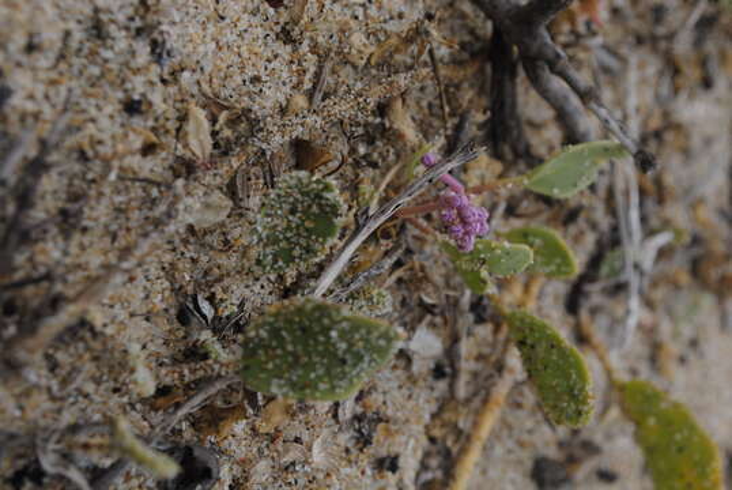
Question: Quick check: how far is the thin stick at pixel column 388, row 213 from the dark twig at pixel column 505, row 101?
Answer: 4.0 centimetres

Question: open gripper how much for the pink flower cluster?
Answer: 0.6 centimetres

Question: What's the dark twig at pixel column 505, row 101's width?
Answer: 0.4 centimetres

